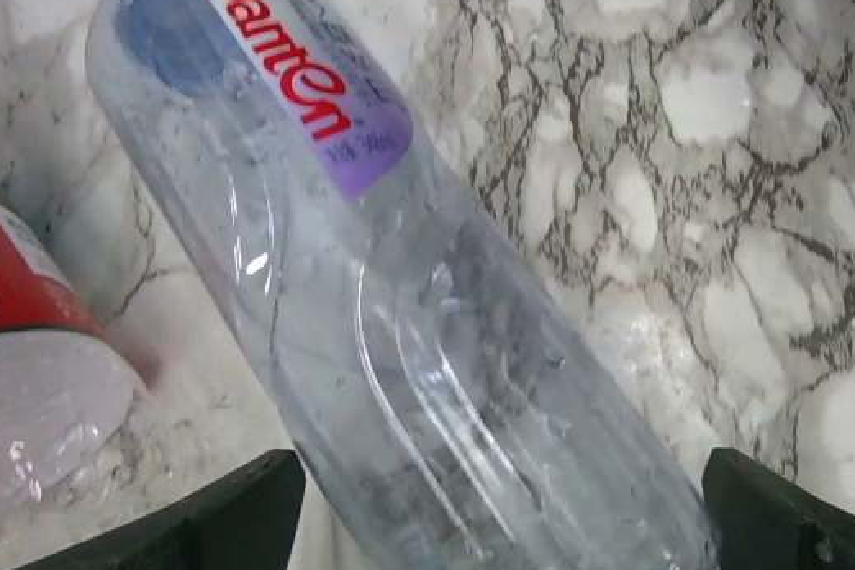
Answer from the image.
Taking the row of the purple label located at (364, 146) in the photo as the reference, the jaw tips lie below it.
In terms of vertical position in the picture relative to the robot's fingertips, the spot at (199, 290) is further up.
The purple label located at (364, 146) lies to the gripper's left.
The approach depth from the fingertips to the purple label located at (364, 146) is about 2.7 centimetres.
